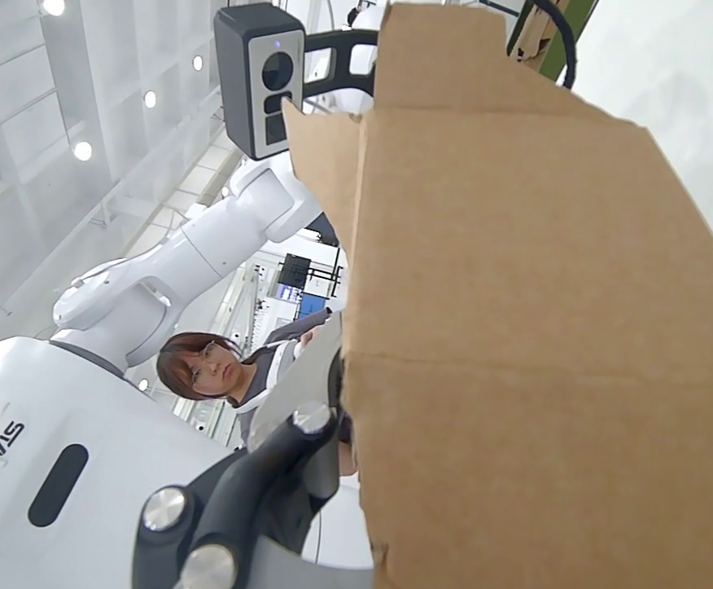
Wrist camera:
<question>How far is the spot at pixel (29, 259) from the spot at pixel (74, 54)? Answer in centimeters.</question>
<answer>approximately 234.7 centimeters</answer>
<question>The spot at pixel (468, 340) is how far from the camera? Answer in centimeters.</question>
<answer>approximately 6.0 centimeters</answer>
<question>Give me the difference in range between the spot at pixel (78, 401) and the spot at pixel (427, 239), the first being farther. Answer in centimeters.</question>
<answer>approximately 29.5 centimeters</answer>
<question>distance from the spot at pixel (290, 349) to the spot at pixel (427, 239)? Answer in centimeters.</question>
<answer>approximately 97.7 centimeters</answer>
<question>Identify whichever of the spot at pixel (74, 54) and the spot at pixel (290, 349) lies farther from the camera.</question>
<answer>the spot at pixel (74, 54)</answer>
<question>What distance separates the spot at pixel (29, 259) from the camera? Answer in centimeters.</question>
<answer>approximately 441.2 centimeters</answer>
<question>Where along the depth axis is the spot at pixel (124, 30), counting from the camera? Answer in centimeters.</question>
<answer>approximately 474.3 centimeters</answer>
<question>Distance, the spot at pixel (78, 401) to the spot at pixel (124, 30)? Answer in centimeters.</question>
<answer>approximately 609.8 centimeters</answer>
